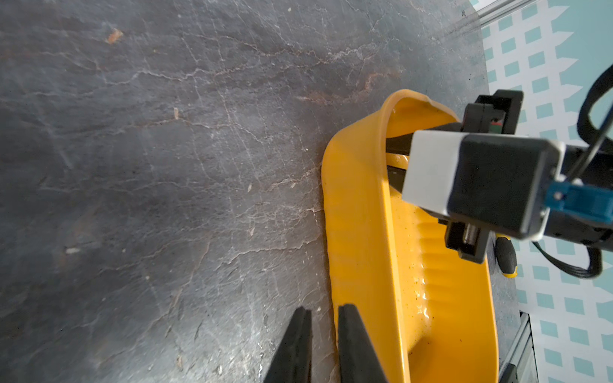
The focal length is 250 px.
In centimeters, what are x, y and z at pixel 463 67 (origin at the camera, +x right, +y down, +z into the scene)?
(31.2, -23.0, 46.9)

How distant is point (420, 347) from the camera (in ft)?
0.859

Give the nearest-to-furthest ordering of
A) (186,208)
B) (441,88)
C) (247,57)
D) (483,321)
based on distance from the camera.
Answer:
(186,208) → (247,57) → (483,321) → (441,88)

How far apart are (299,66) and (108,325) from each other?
0.181 metres

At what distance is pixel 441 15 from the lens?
0.414 metres

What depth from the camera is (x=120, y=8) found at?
0.123m

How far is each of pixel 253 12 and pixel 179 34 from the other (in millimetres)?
57

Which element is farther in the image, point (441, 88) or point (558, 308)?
point (558, 308)

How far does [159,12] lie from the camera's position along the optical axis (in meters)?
0.133

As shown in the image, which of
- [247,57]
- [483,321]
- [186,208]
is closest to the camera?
[186,208]

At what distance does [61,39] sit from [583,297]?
0.869 metres

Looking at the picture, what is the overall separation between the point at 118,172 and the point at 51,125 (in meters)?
0.027

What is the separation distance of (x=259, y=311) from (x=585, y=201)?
167 mm

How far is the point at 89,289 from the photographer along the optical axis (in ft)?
0.360

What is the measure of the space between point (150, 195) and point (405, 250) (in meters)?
0.231

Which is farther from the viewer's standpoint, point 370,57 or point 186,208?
point 370,57

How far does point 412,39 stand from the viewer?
328mm

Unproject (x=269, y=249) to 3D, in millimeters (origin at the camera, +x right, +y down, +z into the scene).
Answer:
(-23, 34, 163)

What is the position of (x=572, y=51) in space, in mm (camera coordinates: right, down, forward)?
(614, -301, 529)

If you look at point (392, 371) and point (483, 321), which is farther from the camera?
point (483, 321)

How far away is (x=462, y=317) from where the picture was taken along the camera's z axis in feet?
0.848

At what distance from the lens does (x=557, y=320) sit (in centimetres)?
56.1

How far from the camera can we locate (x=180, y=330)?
0.129 metres
